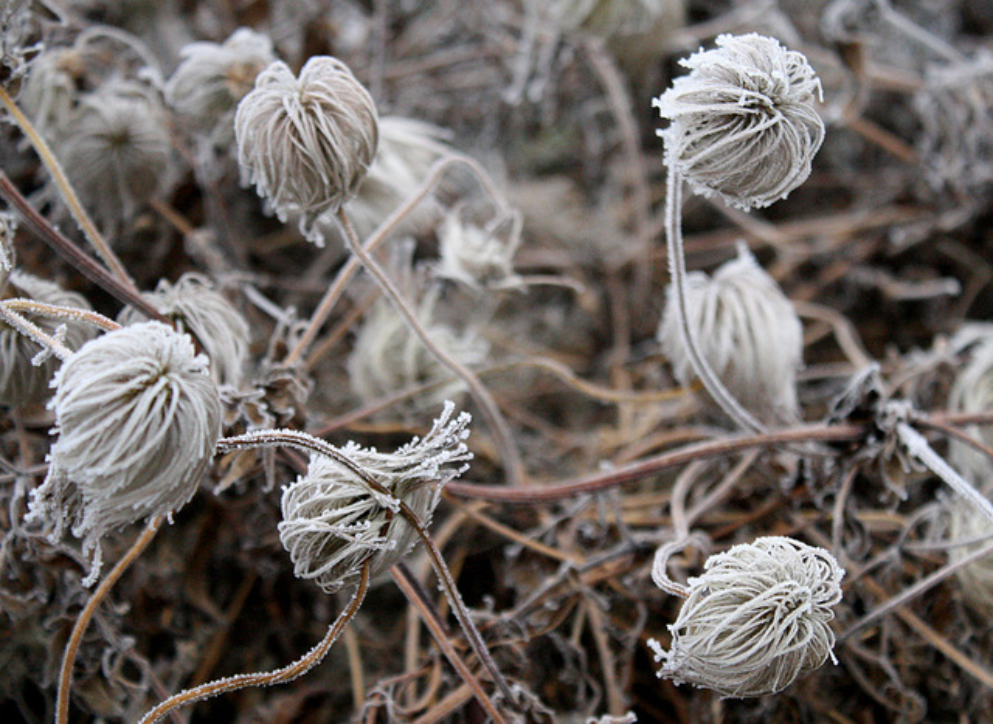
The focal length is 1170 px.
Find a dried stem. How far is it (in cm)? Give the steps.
Position in the image: (446, 358)
Endpoints: (340, 213), (523, 479)
Span in the image = √((523 − 340)² + (479 − 213)²) = 323 px
Real span ≈ 7.6 cm
Depth = focal length × real span ÷ span in the image = 1170 × 7.6 ÷ 323 = 27.5 cm
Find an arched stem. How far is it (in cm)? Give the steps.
Position in the image: (404, 510)
Endpoints: (261, 430), (512, 693)
Span in the image = √((512 − 261)² + (693 − 430)²) = 364 px
Real span ≈ 6.2 cm
Depth = focal length × real span ÷ span in the image = 1170 × 6.2 ÷ 364 = 19.9 cm
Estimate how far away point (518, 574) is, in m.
0.28
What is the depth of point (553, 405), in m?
0.36
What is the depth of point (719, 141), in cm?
20.4
